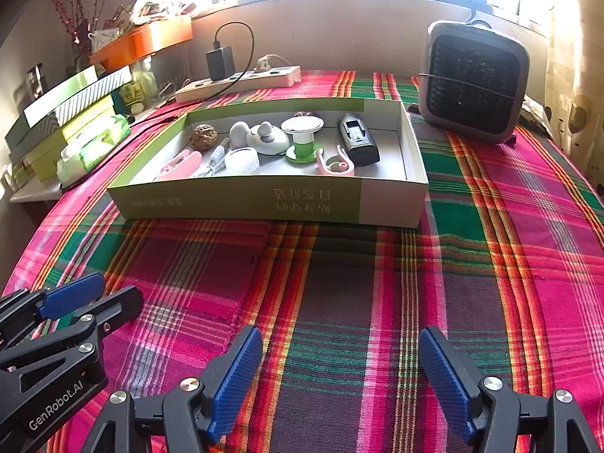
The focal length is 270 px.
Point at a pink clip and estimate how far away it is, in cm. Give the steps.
Location: (339, 165)
Edge pixels: (316, 160), (351, 160)
Span in pixels = 351 - 316 = 35 px
Real span ≈ 2.5 cm
Depth = focal length · real span / span in pixels = 270 · 2.5 / 35 = 19.3 cm
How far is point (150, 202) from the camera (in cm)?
16.2
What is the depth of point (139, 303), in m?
0.127
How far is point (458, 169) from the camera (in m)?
0.214
